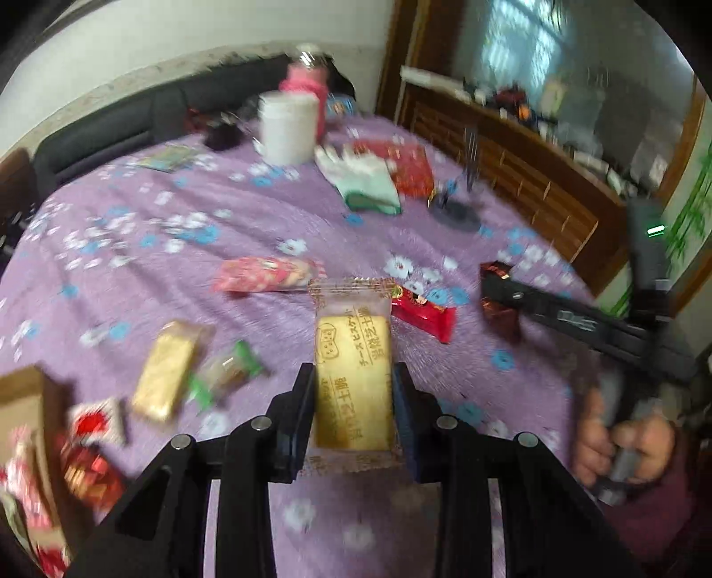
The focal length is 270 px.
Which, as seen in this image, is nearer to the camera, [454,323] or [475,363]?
[475,363]

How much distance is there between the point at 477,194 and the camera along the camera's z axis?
37.3 cm

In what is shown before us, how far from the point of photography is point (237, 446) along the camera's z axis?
62 mm

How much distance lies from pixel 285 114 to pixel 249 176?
0.332ft

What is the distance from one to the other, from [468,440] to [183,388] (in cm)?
18.2

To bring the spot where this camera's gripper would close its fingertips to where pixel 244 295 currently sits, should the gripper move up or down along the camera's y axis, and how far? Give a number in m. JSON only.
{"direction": "up", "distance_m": 0.038}

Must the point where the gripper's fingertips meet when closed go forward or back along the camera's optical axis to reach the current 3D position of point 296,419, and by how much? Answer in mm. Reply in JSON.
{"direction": "back", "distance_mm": 51}

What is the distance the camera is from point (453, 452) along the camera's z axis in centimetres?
6.2

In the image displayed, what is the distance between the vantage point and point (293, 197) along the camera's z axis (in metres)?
0.314

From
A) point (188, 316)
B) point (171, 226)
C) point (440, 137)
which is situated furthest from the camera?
point (440, 137)

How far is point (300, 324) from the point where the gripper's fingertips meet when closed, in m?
0.091

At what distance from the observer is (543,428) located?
0.173m

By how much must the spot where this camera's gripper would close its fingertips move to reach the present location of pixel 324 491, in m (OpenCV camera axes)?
(-0.018, 0.084, 0.008)

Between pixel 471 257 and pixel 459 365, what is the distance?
0.467 feet

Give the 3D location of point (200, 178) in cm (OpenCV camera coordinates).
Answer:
(-22.8, -17.9, 33.0)

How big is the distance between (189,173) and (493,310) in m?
0.442

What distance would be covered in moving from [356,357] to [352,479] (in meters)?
0.091

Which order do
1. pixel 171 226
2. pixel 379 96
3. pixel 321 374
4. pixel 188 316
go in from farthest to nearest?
pixel 379 96 > pixel 171 226 > pixel 188 316 > pixel 321 374

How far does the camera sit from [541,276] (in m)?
0.293

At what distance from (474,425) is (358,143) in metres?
0.452

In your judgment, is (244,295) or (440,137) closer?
(244,295)

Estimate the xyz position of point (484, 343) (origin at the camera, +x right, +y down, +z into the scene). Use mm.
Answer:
(116, 39, 221)

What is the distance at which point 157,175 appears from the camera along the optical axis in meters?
0.332

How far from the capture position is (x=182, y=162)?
353 millimetres

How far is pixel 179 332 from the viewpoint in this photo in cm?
17.9

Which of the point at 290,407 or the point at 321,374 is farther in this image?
the point at 321,374

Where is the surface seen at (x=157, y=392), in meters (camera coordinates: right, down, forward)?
(-0.138, 0.066, 0.148)
